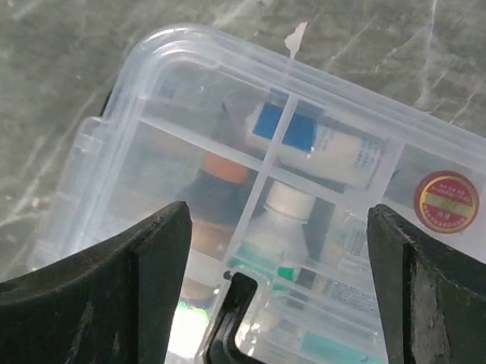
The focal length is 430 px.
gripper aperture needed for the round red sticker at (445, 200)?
approx. 2.4 cm

